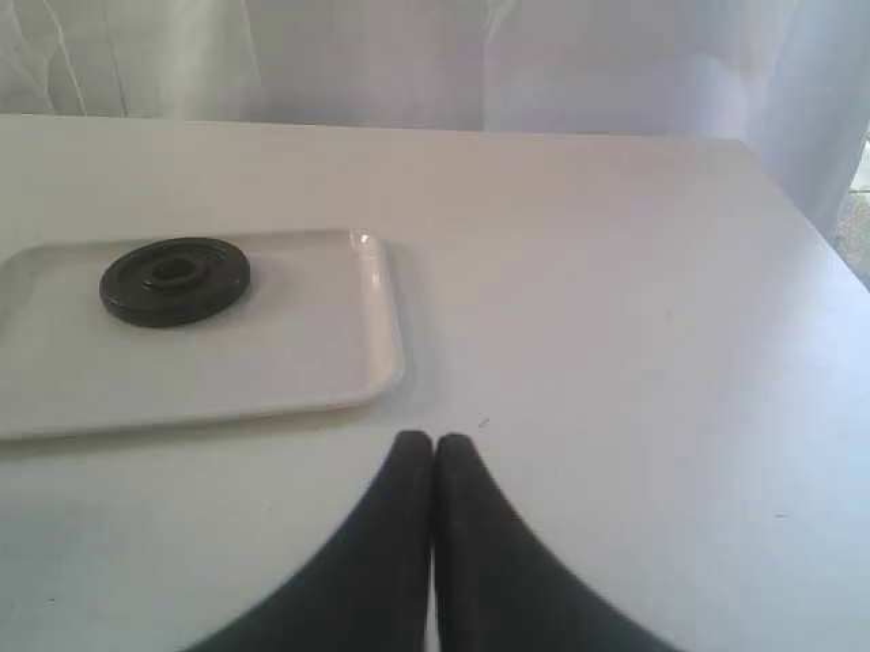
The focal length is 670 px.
To center on the tray at <326, 367>, the arm must translate left.
The approach-axis offset between the TCP and the tray at <326, 367> is 25.7 centimetres.
